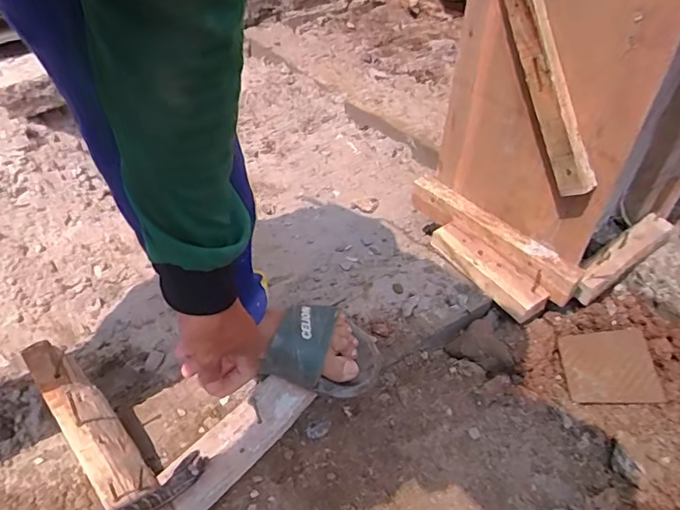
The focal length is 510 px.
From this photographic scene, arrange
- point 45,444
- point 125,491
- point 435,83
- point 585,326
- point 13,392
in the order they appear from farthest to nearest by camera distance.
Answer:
point 435,83 → point 585,326 → point 13,392 → point 45,444 → point 125,491

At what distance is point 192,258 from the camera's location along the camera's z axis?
379 mm

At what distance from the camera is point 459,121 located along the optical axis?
0.851 metres

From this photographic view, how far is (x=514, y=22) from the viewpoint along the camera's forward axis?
0.657 meters

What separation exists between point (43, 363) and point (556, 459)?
0.661m

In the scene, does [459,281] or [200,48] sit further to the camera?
[459,281]

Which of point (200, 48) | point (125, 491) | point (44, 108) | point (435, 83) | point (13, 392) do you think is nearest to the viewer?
point (200, 48)

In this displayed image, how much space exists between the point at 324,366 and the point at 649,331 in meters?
0.542

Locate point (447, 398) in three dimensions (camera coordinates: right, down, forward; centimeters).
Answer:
(15.3, 20.5, 73.2)

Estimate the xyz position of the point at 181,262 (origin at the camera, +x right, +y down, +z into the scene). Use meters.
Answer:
(-0.119, 0.005, 0.384)

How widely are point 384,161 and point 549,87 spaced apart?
581 millimetres

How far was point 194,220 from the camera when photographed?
1.201 feet

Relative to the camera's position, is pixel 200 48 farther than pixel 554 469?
No

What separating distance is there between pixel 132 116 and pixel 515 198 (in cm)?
63.7

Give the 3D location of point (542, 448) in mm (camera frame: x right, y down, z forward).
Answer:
(263, 251, 665)

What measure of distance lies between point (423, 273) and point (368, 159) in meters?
0.447

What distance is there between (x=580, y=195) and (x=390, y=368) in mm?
358

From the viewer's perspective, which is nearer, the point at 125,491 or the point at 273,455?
the point at 125,491

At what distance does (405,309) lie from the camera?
82.3 cm

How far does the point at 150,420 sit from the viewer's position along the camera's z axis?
670mm

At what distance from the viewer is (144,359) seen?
2.659ft

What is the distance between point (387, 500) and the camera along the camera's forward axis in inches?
23.49

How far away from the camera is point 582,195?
69.5 centimetres
